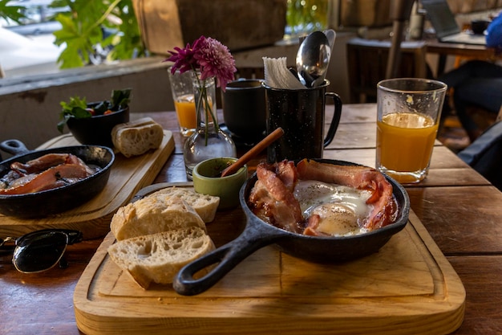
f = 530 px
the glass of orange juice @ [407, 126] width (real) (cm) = 7
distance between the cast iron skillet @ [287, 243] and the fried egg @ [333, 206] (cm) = 7
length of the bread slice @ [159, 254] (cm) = 9
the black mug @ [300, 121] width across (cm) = 9
